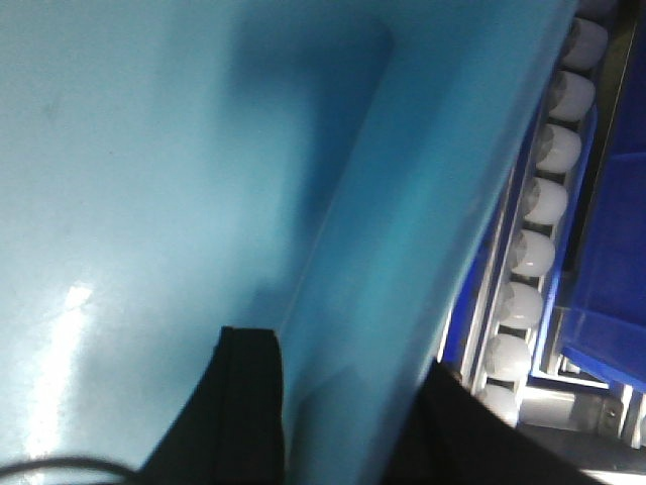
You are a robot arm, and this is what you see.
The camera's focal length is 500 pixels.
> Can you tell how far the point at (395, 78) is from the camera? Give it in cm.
18.2 cm
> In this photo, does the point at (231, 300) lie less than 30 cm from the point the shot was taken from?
yes
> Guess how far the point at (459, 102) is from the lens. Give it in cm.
11.9 cm
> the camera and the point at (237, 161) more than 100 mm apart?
yes
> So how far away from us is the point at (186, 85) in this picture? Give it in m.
0.179 m
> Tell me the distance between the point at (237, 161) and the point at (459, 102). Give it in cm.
9.1 cm
